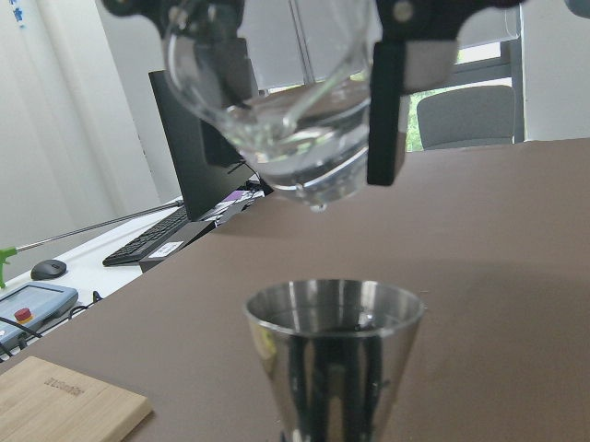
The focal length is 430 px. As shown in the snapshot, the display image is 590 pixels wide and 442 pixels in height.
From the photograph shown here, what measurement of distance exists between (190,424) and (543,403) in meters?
0.32

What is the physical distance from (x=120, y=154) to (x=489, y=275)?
2.27 meters

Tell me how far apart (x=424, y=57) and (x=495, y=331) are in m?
0.42

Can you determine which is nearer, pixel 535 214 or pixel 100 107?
pixel 535 214

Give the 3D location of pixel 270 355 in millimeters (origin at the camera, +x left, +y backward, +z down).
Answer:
(6, -102, 32)

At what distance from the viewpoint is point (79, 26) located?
2.16 metres

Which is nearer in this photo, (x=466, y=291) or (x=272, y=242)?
(x=466, y=291)

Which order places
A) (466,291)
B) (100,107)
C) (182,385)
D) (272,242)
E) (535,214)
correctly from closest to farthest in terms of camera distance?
(182,385) < (466,291) < (535,214) < (272,242) < (100,107)

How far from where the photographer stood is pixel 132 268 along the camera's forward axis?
1.11 m

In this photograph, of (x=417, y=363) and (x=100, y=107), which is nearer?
(x=417, y=363)

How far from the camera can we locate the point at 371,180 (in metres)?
0.12

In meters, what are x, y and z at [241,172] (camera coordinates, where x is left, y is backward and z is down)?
(0.147, -1.180, -0.140)

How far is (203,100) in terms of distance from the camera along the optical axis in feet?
0.35

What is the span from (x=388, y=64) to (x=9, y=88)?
289.3 centimetres

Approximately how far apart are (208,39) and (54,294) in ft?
3.42

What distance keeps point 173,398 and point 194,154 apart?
617mm

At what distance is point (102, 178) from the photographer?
2.54 m

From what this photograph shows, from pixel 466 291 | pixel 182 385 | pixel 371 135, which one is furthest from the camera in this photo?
pixel 466 291

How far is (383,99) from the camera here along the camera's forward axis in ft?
0.35

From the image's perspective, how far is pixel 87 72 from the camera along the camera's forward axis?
2.26m

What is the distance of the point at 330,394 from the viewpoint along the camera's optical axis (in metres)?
0.10

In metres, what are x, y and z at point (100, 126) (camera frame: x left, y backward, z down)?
(1.084, -2.375, -0.538)

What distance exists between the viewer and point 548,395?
1.174 ft
